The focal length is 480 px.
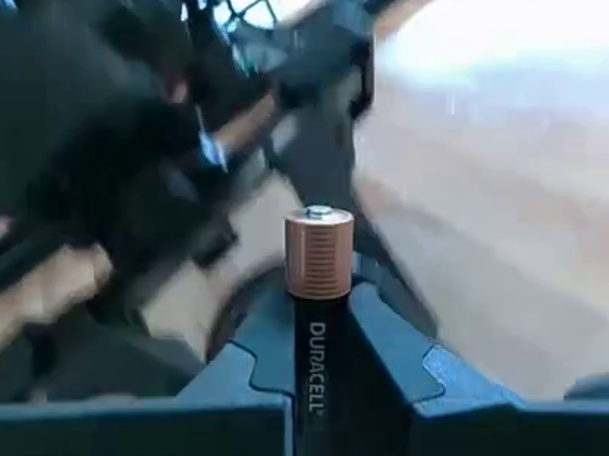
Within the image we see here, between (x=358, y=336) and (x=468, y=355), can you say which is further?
(x=468, y=355)

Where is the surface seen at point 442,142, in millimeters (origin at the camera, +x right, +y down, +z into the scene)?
(74, -46, 260)

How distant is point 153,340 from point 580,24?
29.0 centimetres

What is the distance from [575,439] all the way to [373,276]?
0.10m

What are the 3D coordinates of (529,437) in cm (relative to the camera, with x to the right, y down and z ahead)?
(1.8, 1.7, 4.0)

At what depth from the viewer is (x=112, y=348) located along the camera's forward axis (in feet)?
0.47

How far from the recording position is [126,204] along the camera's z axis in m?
0.15

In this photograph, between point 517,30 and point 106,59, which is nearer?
point 106,59

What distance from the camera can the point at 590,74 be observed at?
9.65 inches

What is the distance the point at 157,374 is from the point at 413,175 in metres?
0.16

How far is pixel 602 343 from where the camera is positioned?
151mm

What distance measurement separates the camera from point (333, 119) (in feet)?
0.51

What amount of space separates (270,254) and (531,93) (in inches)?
6.41

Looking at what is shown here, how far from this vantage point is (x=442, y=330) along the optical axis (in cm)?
17.9

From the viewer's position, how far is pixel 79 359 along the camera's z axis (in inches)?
5.55

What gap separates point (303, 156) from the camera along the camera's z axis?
0.507ft

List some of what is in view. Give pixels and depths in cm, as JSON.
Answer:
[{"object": "copper-topped battery", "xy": [319, 263], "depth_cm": 9.4}]
